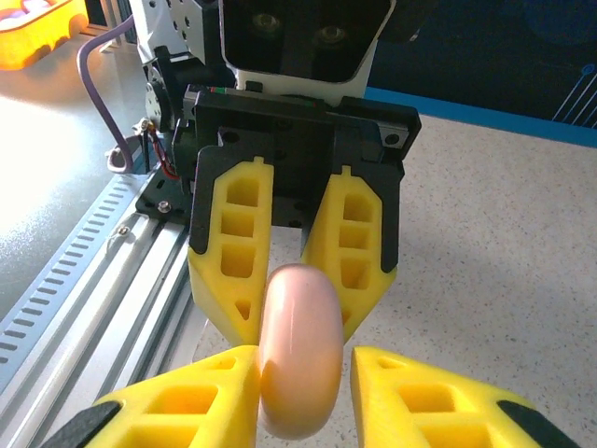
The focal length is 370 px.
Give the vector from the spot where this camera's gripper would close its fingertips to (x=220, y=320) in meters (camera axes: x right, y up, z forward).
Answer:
(-0.027, 0.005, 0.024)

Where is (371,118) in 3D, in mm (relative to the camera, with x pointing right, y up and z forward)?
(30, 46, 152)

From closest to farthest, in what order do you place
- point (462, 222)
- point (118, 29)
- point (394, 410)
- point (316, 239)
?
1. point (394, 410)
2. point (316, 239)
3. point (118, 29)
4. point (462, 222)

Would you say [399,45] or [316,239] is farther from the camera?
[399,45]

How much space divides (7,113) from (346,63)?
0.59m

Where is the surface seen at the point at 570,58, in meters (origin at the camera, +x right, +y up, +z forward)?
(0.446, 0.279, 0.596)

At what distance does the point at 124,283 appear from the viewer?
0.35m

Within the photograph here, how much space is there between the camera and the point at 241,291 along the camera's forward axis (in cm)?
11.3

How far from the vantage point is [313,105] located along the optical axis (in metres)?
0.14

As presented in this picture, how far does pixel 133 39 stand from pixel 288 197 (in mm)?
660

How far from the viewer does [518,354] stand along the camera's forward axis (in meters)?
0.35

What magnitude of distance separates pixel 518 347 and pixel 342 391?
7.24 inches

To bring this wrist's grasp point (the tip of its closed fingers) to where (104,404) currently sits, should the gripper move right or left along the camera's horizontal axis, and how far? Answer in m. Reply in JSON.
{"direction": "left", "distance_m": 0.035}

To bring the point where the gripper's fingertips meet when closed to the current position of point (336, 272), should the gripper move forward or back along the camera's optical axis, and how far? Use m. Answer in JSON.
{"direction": "forward", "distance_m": 0.029}

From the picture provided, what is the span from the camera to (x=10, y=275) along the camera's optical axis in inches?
13.70

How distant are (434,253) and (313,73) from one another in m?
0.35

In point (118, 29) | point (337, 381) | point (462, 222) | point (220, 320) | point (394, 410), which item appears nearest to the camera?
point (394, 410)

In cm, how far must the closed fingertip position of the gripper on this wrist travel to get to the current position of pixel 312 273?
2.3

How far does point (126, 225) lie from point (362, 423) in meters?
0.38

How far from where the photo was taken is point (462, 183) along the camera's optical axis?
512 millimetres

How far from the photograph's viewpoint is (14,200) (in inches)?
16.06

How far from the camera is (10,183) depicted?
42.4 cm

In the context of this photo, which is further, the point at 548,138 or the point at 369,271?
the point at 548,138

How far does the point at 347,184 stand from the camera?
0.13m

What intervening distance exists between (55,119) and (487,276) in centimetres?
59.9

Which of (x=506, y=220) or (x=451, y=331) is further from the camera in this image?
(x=506, y=220)

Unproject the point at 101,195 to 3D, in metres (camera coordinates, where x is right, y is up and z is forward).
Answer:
(-0.232, 0.038, 0.425)
